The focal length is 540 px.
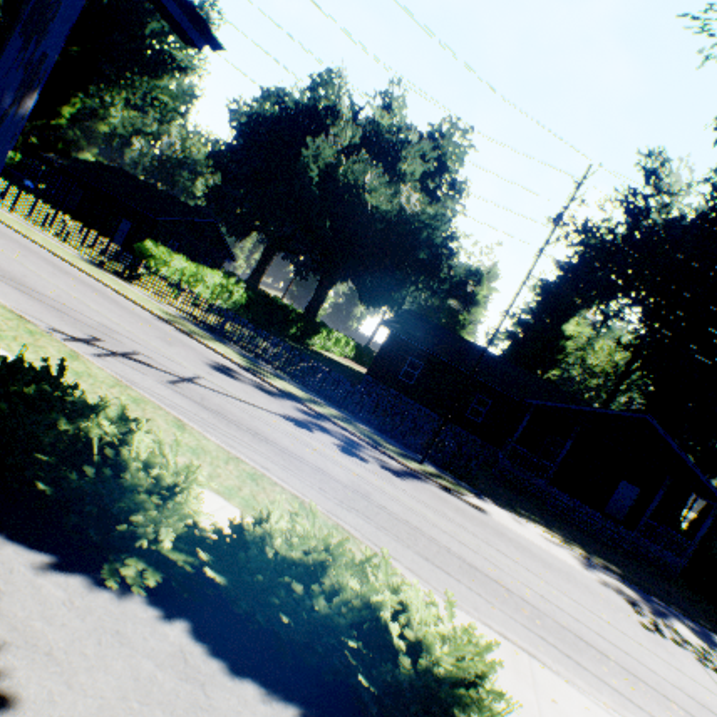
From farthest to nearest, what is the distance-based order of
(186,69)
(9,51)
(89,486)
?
(186,69), (89,486), (9,51)

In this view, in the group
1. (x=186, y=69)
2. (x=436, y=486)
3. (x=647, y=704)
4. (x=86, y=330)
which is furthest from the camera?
(x=186, y=69)

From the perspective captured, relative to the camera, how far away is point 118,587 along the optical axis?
4.78 metres

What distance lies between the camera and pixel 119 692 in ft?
12.7

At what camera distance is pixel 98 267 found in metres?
24.5

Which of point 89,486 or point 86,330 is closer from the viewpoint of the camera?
point 89,486

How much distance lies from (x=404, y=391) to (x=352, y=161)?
1655 cm

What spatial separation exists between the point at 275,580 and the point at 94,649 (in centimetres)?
180

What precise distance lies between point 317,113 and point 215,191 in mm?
30643

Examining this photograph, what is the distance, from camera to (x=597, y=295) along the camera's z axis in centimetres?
5067

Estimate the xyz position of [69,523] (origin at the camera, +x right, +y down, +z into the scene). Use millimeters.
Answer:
(-2936, 1686, 5416)

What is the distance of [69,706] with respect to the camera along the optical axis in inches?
140

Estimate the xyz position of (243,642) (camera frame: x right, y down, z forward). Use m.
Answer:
(-1.11, 2.75, 5.10)

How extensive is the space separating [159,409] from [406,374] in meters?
36.4

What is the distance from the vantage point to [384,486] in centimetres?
1385

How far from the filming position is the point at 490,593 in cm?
1010

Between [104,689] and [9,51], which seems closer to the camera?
[9,51]

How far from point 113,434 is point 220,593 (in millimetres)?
2110

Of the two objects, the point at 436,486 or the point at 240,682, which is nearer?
the point at 240,682

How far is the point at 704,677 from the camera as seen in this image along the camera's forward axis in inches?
487

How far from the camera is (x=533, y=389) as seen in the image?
1389 inches

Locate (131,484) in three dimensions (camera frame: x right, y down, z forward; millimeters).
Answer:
(-2236, 1256, 5261)

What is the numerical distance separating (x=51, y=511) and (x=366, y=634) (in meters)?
3.47
